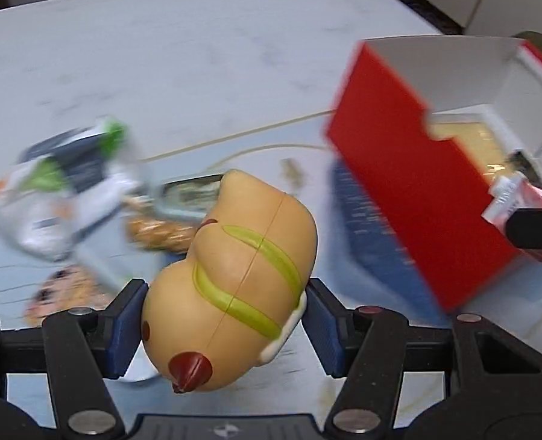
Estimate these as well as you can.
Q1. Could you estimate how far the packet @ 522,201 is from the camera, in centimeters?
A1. Roughly 20.8 centimeters.

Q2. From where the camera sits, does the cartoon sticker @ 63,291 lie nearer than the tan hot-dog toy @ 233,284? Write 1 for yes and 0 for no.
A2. 0

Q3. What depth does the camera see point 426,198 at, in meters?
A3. Roughly 0.328 meters.

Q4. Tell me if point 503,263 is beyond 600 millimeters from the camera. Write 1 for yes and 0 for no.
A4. 0

